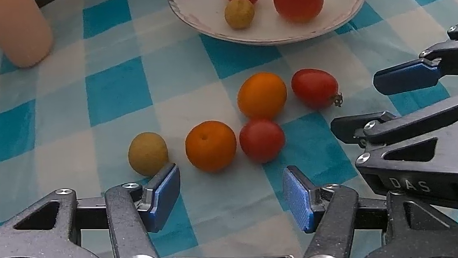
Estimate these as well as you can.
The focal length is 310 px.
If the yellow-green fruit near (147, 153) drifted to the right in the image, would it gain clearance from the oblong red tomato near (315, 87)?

No

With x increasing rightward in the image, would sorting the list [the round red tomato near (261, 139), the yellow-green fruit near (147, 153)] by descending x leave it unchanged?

Yes

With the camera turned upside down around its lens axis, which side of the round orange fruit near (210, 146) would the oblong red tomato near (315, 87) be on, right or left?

Left

